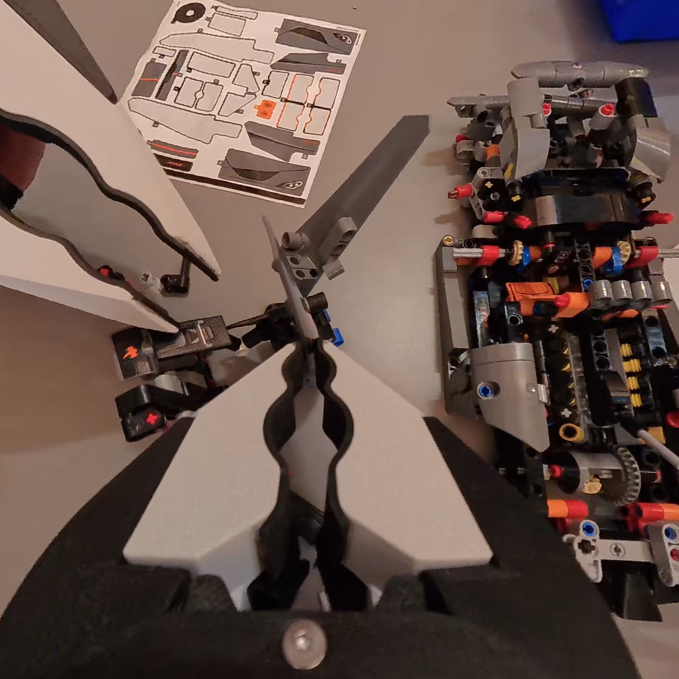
Question: Guess how far the surface at (54, 564) is from the lens. Round it.
Answer: About 5 cm.

Question: How far is the surface at (317, 62) located from the surface at (436, 360)? Round it.
Answer: About 23 cm.

Question: How far does the surface at (152, 178) lie from the point of view of this shot? Round it.
Answer: About 14 cm.

Question: distance from camera to the surface at (387, 541)? Round it.
Answer: About 6 cm.

